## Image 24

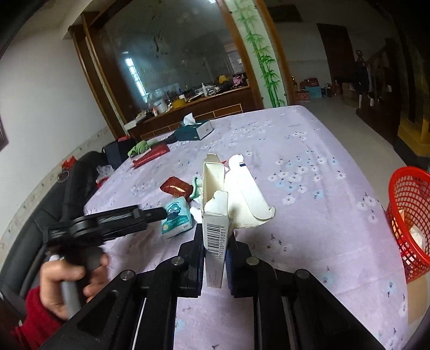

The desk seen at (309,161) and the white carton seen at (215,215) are 31.0 cm apart.
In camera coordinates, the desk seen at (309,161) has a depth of 30.3 cm.
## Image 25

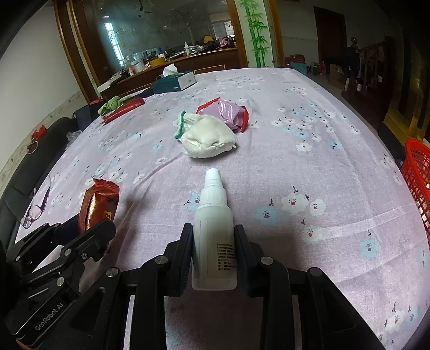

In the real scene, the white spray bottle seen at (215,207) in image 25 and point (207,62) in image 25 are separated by 110.0 cm, point to point.
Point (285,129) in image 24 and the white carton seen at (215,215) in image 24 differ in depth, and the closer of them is the white carton seen at (215,215) in image 24.
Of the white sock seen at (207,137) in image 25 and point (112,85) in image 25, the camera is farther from point (112,85) in image 25.
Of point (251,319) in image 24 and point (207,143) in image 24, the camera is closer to point (251,319) in image 24.
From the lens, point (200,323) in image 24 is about 14.2 cm away.
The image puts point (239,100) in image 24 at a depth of 103.5 cm.
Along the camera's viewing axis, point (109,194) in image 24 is 53.3 cm out.
